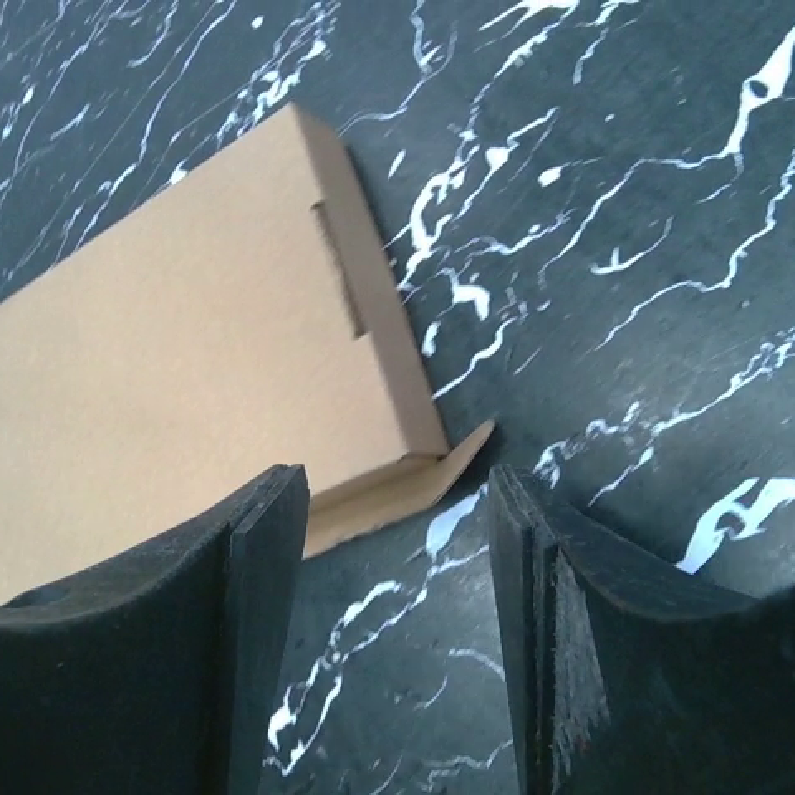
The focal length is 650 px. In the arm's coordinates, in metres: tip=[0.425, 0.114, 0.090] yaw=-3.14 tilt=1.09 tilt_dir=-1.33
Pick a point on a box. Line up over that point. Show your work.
Box: at (222, 338)
Spot straight below the gripper: (492, 486)
Gap right in the picture ≈ -0.085 m
Gap up in the picture ≈ 0.051 m
Picture right, in the arm's axes = (cos(yaw), sin(yaw)) = (cos(-3.14), sin(-3.14)) = (-1.000, -0.002)
Picture up, in the arm's axes = (-sin(yaw), cos(yaw)) = (0.002, -1.000)
Move = gap right * picture right + gap up * picture up = -0.085 * (-1.000, -0.002) + 0.051 * (0.002, -1.000) = (0.085, -0.051) m
Target = tip + move = (0.425, 0.114) + (0.085, -0.051) = (0.510, 0.063) m
Distance to move = sqrt(0.085^2 + (-0.051)^2) = 0.099 m
Lined up before moving (within 0.02 m)? 0.099 >= 0.02, so no
